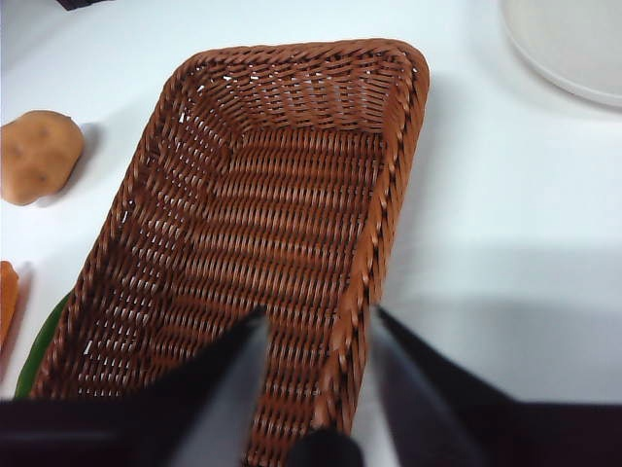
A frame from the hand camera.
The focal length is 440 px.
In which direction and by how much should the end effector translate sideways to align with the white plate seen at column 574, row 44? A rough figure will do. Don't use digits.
seven inches right
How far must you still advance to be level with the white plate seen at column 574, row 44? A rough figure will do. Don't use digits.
eight inches
